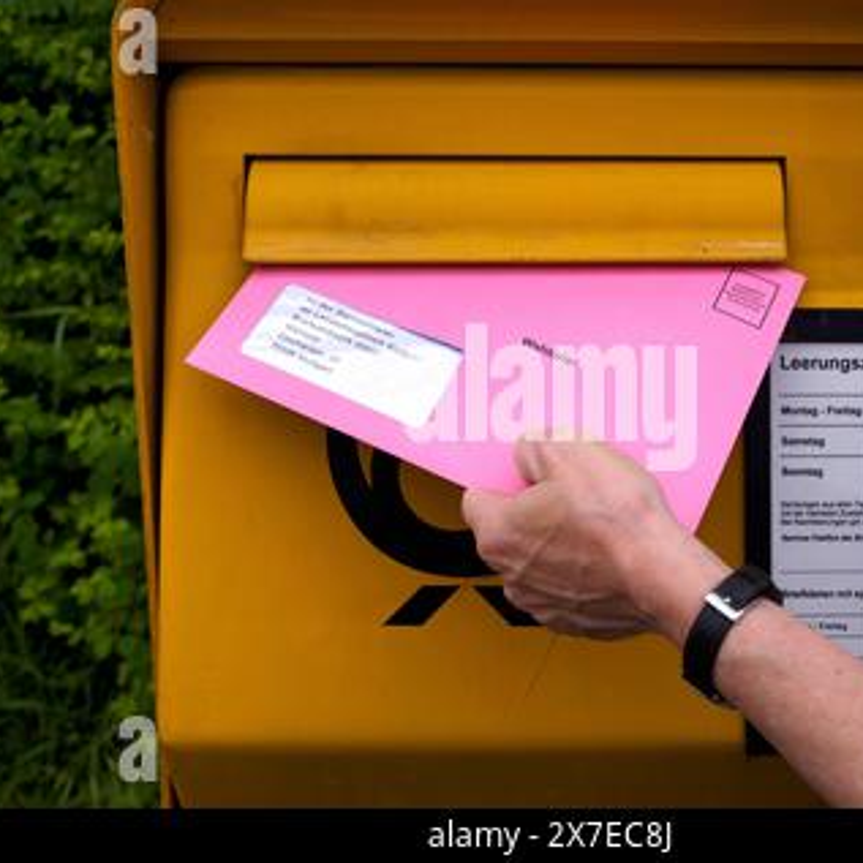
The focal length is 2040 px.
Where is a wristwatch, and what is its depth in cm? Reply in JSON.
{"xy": [722, 624], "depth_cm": 79.6}
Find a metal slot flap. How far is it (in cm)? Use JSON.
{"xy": [510, 213], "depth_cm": 91.1}
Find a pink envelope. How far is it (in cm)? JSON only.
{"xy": [515, 360], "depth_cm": 89.1}
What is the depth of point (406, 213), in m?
0.91
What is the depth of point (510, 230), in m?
0.91
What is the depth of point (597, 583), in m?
0.85
